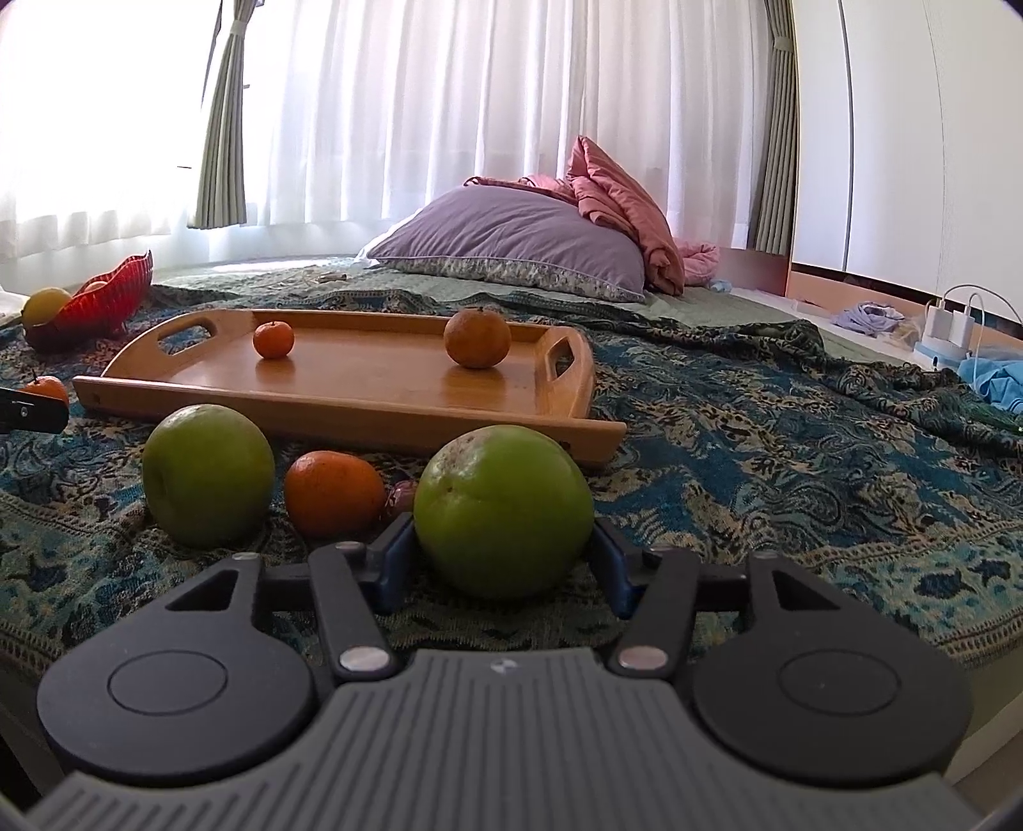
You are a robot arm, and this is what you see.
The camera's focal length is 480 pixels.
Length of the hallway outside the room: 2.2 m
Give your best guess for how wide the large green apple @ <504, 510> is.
0.047 meters
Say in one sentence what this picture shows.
A dark gripper is closed around a round green fruit on a patterned cloth, with other fruit and a wooden tray nearby.
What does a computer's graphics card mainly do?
It produces the images that are shown on the screen.
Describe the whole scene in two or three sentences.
A bed-like surface is covered with a blue-green patterned cloth, and fruit and a wooden tray with handles sit on it. Behind them are a purple pillow and some pink fabric, in front of bright windows with sheer white curtains. A dark gripper reaches in from the bottom of the view, and there are white cabinet doors on the right.
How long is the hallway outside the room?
The hallway outside the room is 2.2 m long.
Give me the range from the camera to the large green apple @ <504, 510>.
0.115 meters
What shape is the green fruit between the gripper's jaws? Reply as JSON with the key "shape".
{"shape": "round"}
